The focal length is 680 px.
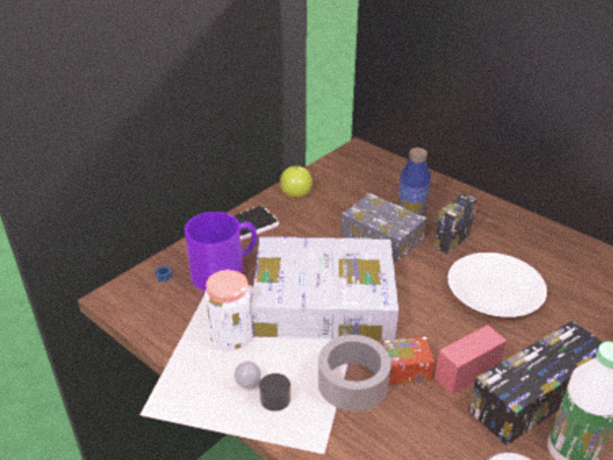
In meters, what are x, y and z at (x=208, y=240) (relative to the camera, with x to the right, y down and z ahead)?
(-0.170, 0.018, 1.185)

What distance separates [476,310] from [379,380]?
0.867ft

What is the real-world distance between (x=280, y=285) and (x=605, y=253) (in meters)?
0.608

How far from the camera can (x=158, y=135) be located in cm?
134.3

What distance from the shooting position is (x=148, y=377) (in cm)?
162.7

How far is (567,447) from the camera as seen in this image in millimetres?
862

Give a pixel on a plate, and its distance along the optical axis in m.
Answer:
[496, 285], 1.159 m

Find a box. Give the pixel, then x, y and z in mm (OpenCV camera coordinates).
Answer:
[454,223], at (259, -10, 1198)

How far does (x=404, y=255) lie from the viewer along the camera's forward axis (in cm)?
122.5

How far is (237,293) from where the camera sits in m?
0.977

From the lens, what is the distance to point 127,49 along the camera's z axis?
1.209m

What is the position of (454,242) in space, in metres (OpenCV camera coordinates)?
(0.268, 0.024, 1.235)

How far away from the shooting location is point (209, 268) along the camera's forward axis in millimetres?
1115

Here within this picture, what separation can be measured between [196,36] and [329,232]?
0.453m

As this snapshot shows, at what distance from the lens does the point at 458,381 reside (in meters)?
0.962

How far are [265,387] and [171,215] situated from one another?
0.621m
